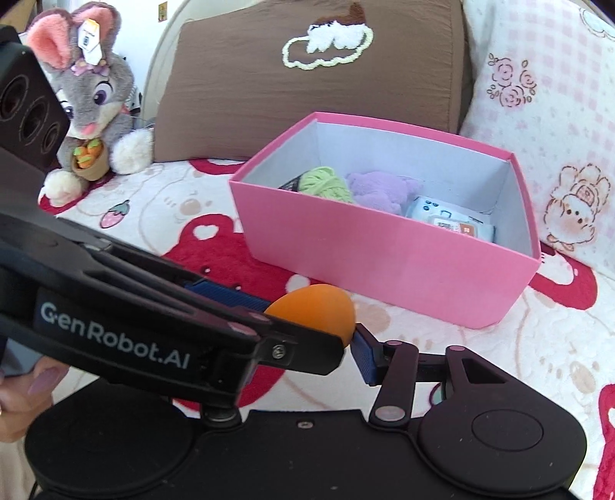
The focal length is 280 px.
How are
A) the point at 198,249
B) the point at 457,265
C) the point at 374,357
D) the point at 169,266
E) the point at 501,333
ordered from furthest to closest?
the point at 198,249
the point at 501,333
the point at 457,265
the point at 169,266
the point at 374,357

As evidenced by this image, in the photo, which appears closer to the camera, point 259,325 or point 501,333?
point 259,325

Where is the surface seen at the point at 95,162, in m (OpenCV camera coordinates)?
(-0.447, -0.222, 0.463)

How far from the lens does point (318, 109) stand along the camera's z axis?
1.235 ft

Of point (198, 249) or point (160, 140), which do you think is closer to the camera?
point (198, 249)

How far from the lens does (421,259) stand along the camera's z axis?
218 mm

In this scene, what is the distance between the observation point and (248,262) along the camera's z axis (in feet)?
1.088

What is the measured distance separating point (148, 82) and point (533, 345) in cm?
128.4

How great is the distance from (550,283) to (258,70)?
53.9 centimetres

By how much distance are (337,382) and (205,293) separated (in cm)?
14.4

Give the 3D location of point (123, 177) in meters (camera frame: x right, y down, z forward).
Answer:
(-0.415, -0.204, 0.539)

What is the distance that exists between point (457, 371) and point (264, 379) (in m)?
0.191

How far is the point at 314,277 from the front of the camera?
1.008 feet

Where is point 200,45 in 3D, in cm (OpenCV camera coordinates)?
(-22.4, -47.8, 45.3)

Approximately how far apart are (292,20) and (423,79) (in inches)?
9.87

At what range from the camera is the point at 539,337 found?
22.0cm

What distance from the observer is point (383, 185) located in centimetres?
35.2

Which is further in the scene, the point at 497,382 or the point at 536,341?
the point at 536,341

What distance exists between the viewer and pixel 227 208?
41.0cm

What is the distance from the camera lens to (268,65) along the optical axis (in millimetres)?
384

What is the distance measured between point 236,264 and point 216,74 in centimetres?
38.7

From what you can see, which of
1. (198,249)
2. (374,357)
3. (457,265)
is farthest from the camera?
(198,249)

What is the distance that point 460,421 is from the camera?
0.165 feet
